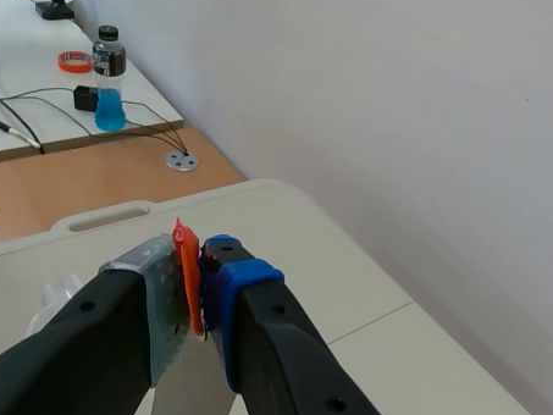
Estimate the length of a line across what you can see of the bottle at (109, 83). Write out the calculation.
Physical span ≈ 22.6 cm
Opposite edges: (109, 26), (109, 131)
Span in pixels = 131 - 26 = 105 px
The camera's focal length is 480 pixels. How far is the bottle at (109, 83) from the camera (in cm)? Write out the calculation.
Distance = focal length · physical span / span in pixels = 480 · 22.6 / 105 = 103.3 cm
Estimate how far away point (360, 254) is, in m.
0.618
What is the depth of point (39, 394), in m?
0.069
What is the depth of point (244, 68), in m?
0.938
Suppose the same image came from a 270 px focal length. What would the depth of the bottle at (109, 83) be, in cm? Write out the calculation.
Distance = focal length · physical span / span in pixels = 270 · 22.6 / 105 = 58.1 cm
